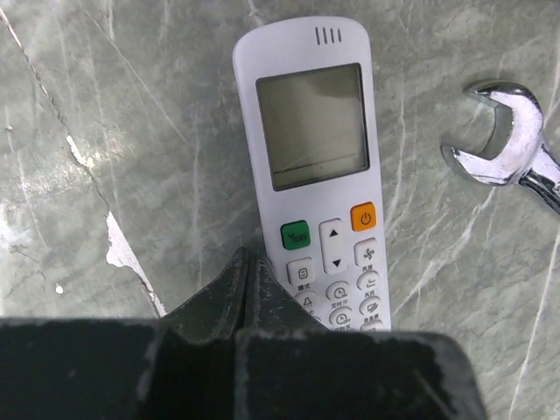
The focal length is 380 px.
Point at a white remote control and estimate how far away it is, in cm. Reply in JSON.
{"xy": [300, 57], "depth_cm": 11.7}
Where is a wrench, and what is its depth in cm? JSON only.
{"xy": [514, 161], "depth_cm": 16.2}
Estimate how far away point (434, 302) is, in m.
0.18
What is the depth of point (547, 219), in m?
0.19
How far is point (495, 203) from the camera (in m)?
0.18
